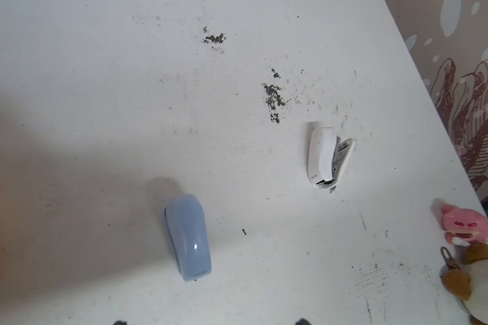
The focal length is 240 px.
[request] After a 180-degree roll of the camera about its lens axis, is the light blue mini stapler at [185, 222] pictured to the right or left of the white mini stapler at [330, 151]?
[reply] right
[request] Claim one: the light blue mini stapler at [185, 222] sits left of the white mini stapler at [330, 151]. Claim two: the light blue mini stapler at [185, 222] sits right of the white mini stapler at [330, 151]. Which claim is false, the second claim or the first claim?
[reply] the second claim
